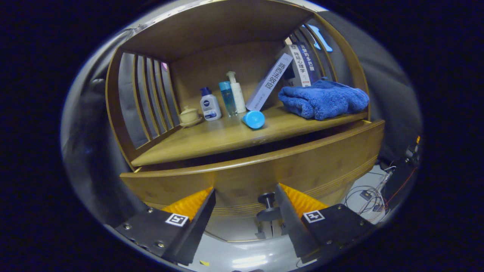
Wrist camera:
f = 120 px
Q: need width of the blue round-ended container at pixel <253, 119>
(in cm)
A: approximately 3.7 centimeters
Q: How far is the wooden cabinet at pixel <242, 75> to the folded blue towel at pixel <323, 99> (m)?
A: approximately 0.406 meters
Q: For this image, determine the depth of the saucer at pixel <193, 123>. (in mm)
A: approximately 430 millimeters
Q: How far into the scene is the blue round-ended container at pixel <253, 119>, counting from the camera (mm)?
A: approximately 205 millimeters
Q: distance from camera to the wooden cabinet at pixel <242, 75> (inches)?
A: approximately 18.2 inches
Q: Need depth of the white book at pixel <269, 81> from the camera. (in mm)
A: approximately 319 millimeters
